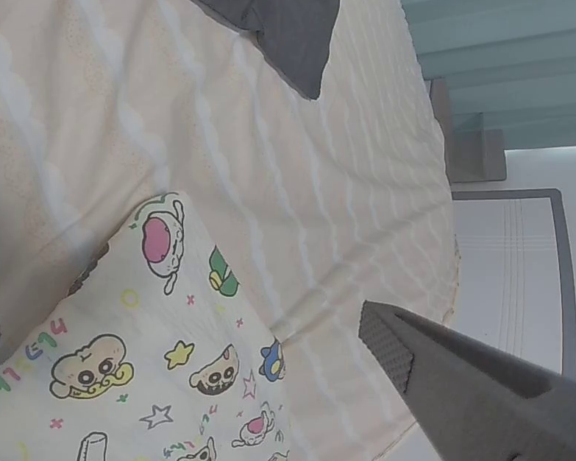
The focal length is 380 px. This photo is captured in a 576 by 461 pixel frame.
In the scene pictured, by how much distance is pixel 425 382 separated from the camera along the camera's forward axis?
0.09 m

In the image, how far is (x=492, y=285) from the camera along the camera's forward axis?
117.8 centimetres

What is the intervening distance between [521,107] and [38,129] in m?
1.83

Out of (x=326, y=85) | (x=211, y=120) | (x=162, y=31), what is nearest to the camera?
(x=162, y=31)

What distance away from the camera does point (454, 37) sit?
4.483 feet

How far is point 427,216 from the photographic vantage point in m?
0.87

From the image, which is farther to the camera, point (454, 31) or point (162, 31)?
point (454, 31)

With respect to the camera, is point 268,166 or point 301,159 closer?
point 268,166

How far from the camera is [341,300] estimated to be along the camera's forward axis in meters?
0.58

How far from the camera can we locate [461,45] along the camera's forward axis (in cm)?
138.1

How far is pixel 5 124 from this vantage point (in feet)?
0.54

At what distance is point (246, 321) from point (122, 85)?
21.5 cm

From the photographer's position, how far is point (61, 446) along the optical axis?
0.596 feet

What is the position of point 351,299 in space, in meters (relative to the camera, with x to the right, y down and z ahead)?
(0.097, 0.105, 0.610)

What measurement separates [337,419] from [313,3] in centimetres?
57.8

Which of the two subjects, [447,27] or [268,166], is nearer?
[268,166]

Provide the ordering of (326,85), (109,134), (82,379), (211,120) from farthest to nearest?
(326,85)
(211,120)
(109,134)
(82,379)

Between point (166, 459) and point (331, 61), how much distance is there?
0.53 m

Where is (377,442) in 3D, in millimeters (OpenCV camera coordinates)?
(175, 389, 703)

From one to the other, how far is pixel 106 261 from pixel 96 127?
87 mm

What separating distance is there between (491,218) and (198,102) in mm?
1353

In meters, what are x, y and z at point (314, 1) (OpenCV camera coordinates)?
(0.042, -0.252, 0.387)

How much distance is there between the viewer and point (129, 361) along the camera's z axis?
210 mm
